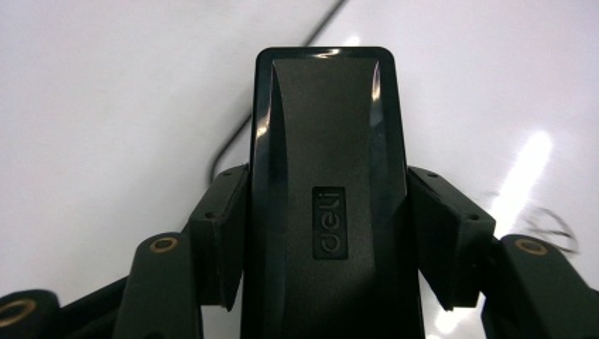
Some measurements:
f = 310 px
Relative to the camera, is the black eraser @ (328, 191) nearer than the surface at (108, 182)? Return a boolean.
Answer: true
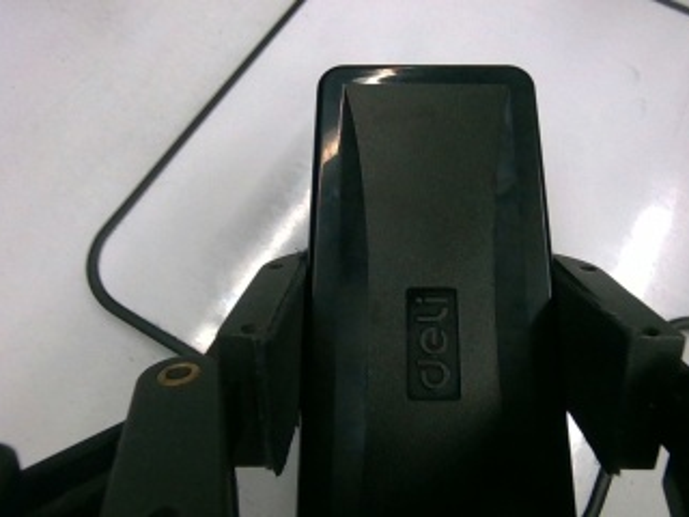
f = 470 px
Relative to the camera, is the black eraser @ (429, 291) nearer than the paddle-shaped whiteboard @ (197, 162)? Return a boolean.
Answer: true
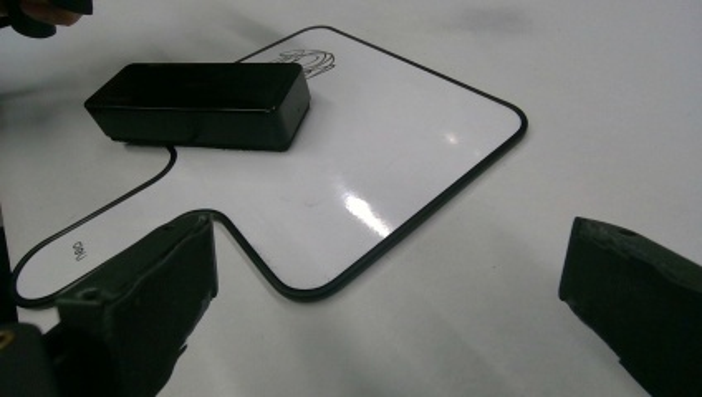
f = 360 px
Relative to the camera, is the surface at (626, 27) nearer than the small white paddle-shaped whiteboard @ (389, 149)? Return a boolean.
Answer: false
